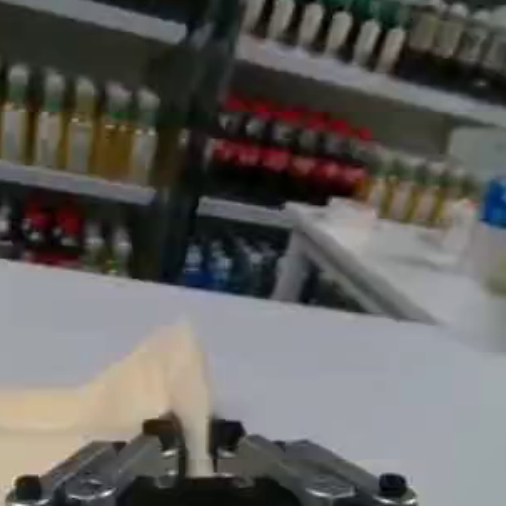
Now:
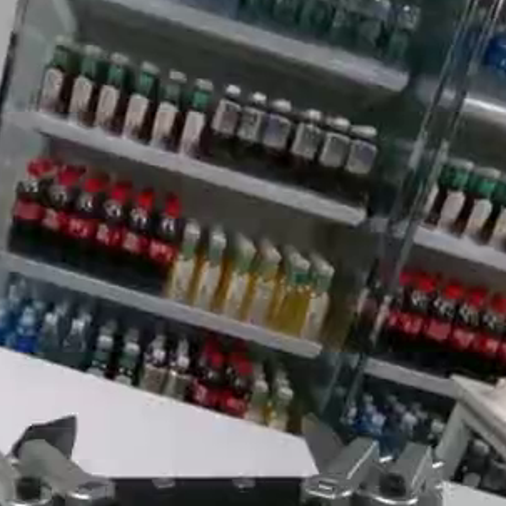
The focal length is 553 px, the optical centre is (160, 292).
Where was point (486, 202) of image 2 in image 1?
[317, 8]
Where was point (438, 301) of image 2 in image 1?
[274, 127]
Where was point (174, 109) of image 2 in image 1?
out of view
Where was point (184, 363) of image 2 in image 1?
[2, 228]
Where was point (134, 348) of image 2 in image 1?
out of view
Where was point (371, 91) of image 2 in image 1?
out of view
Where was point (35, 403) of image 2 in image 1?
out of view
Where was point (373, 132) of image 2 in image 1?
out of view
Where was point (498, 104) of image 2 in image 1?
out of view
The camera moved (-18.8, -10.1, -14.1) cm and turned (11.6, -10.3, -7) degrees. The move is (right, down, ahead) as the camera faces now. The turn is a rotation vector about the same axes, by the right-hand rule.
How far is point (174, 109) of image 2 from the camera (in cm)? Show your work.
Match in image 1: out of view, so can't triangulate
Depth ≈ 136.6 cm
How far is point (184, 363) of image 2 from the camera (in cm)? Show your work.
Match in image 1: (2, 228)
Lens distortion: small
With the camera's turn undone = (2, 228) rotated by (-11.6, 10.3, 7) degrees = (108, 329)
Parallax in x = 108 - 184 = -76 px
Pixels from centre = 108 - 160 = -52 px
Depth = (focal length * move right - pixels from centre * move ahead) / parallax = (553 * (-18.8) - (-52) * (-14.1)) / (-76) = (-10396.4 - 733.2) / (-76) = -11129.6 / (-76) = 146.4 cm
